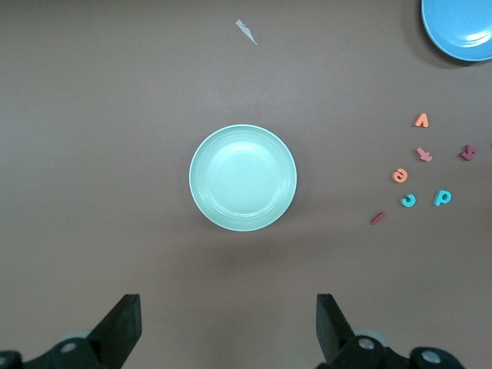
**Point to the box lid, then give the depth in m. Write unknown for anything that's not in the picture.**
unknown

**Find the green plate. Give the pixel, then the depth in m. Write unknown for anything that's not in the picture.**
(244,177), 0.57 metres

